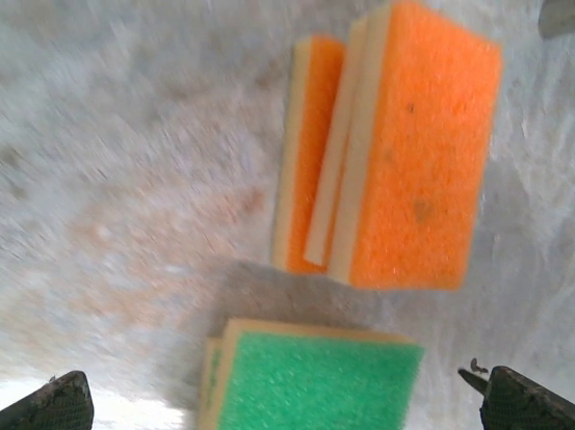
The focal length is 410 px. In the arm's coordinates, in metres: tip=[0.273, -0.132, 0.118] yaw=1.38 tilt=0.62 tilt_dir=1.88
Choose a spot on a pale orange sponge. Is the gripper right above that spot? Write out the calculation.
Pale orange sponge: at (426, 92)
Where the gripper would land: (159, 282)
Gap right in the image ≈ 0.098 m
Gap up in the image ≈ 0.082 m
Image right, in the arm's axes = (cos(yaw), sin(yaw)) = (cos(1.38), sin(1.38)) = (0.190, 0.982)
Image up, in the arm's axes = (-sin(yaw), cos(yaw)) = (-0.982, 0.190)
Move = gap right × image right + gap up × image up = 0.098 × (0.190, 0.982) + 0.082 × (-0.982, 0.190) = (-0.062, 0.112) m
New position = tip + move = (0.273, -0.132) + (-0.062, 0.112) = (0.211, -0.020) m
Length of the move = √((-0.062)² + 0.112²) = 0.128 m
Lined up (within 0.02 m)? 0.128 ≥ 0.02, so no
